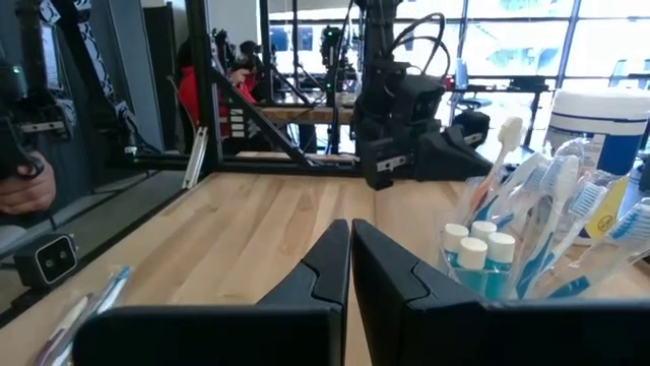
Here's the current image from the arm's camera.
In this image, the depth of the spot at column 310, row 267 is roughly 7.1 cm.
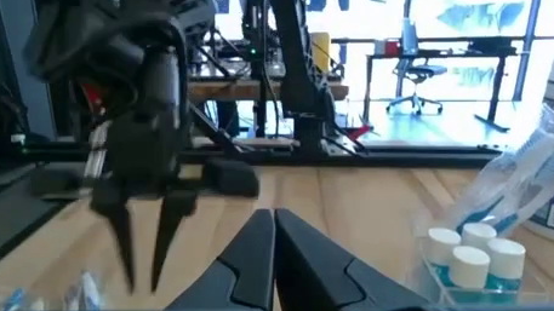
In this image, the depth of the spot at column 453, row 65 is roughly 383.2 cm.
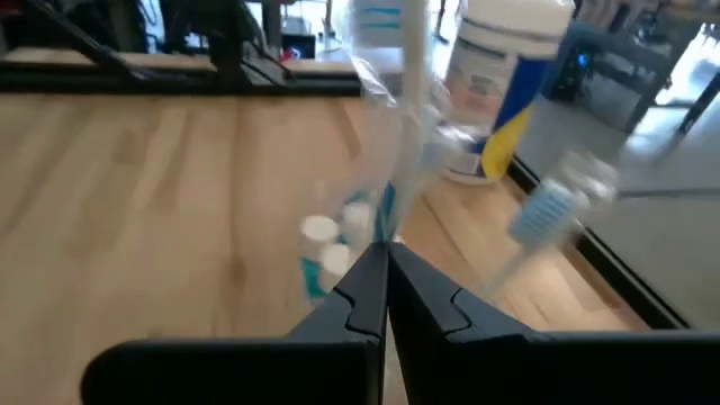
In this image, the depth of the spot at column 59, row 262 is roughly 29.7 cm.
